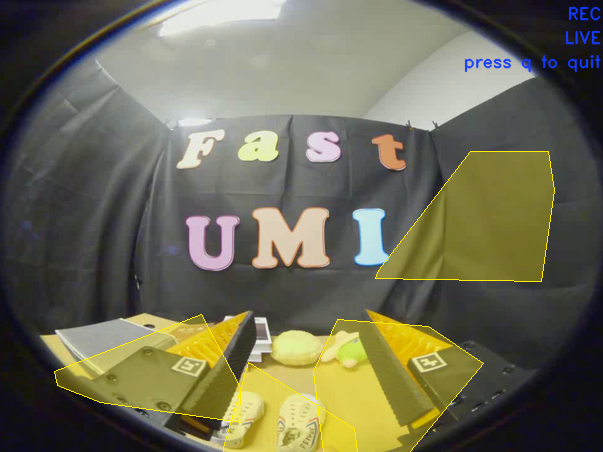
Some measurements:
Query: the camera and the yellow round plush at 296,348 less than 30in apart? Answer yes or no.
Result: yes
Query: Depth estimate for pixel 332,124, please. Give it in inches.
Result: 46.3in
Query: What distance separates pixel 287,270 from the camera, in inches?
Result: 37.6in
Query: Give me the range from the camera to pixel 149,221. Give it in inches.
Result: 38.6in
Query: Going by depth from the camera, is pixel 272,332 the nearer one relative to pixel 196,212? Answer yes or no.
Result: yes
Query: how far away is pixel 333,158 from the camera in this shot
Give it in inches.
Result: 43.4in
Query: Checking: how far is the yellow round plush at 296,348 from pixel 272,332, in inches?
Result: 16.8in
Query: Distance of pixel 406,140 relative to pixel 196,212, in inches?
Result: 55.0in
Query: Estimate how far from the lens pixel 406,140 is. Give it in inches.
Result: 44.7in
